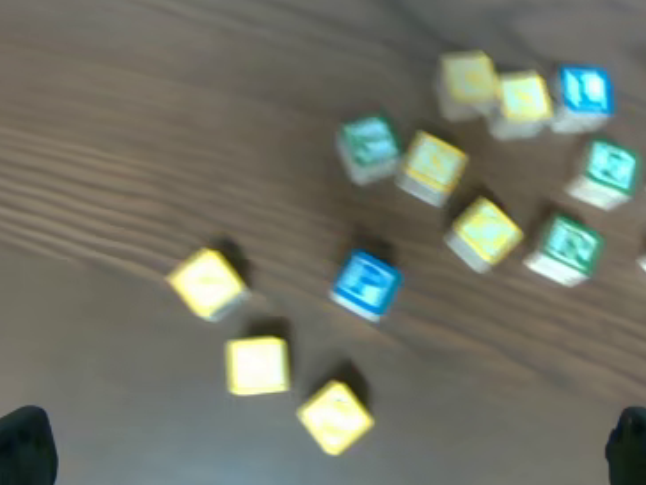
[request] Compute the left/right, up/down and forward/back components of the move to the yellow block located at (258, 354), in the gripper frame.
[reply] Left by 39 millimeters / down by 133 millimeters / forward by 198 millimeters.
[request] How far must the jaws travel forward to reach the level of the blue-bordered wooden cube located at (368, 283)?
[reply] About 226 millimeters.
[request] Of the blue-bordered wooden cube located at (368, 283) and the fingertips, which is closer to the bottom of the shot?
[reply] The fingertips.
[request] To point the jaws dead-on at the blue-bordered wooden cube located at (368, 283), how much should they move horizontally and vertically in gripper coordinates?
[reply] Right by 24 millimeters / down by 102 millimeters.
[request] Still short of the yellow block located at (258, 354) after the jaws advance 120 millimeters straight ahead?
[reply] Yes.
